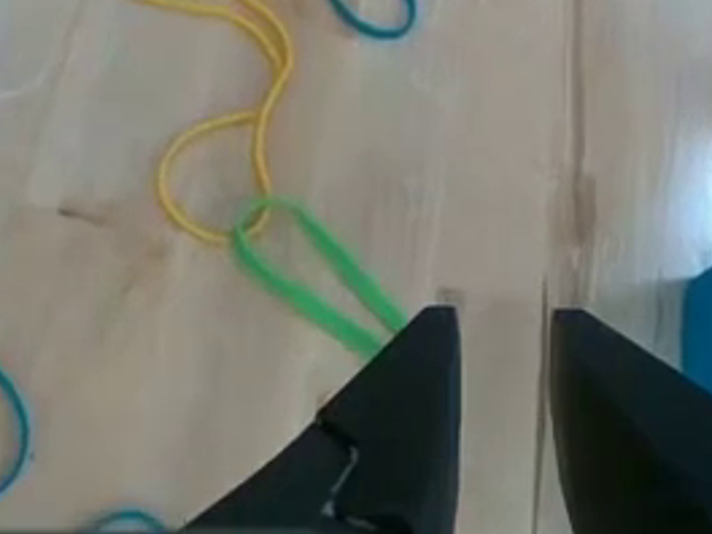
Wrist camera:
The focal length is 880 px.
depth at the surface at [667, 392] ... 8.1cm
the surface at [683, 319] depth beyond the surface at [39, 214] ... 9.5cm
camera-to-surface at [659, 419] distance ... 7.6cm
